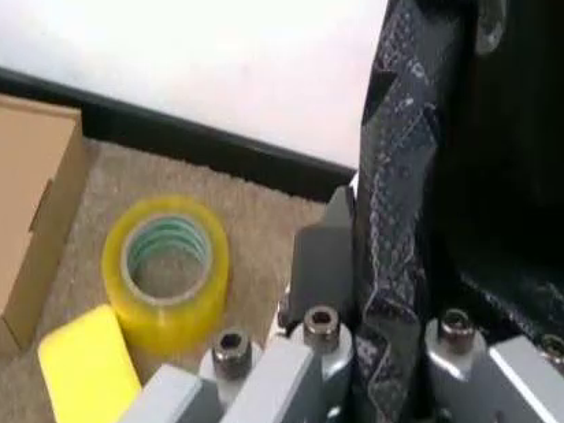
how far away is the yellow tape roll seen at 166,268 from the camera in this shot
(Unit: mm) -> 491 mm
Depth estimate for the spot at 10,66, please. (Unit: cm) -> 53.6 cm
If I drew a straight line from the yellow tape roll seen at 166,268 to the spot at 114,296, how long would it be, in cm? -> 7.0 cm
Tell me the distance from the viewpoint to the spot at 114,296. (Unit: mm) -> 431 mm
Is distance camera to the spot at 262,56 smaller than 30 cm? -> no
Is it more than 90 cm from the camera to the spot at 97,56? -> no
